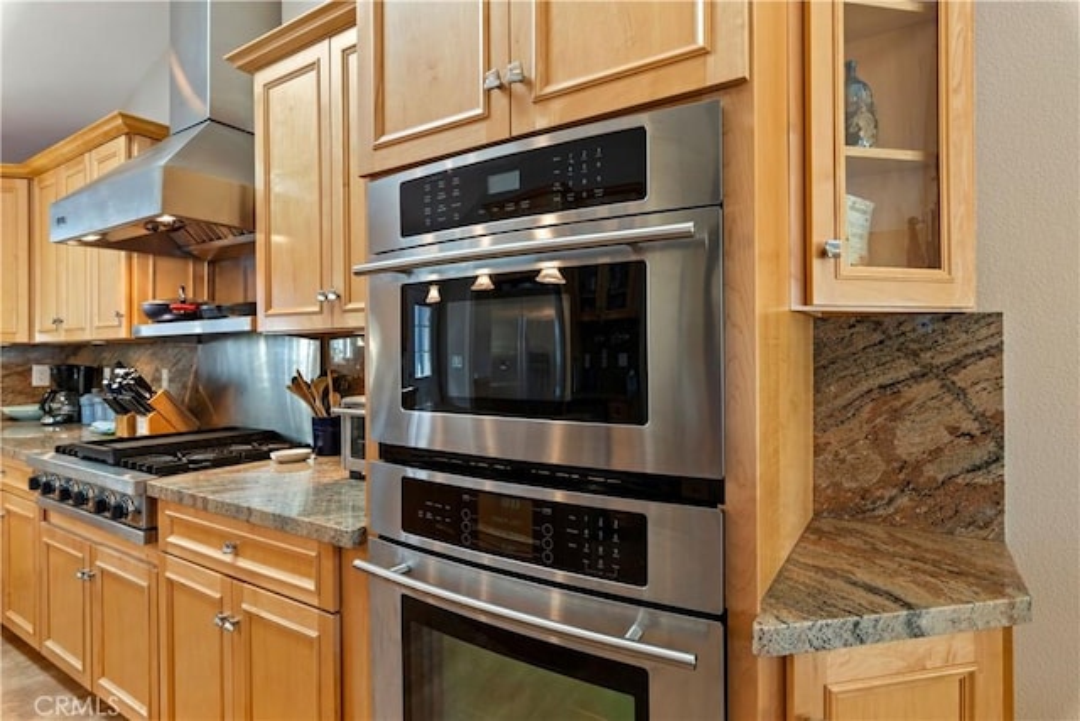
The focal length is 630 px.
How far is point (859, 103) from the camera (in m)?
1.235
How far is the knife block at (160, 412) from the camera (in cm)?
281.8
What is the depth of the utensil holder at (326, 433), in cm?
225.4
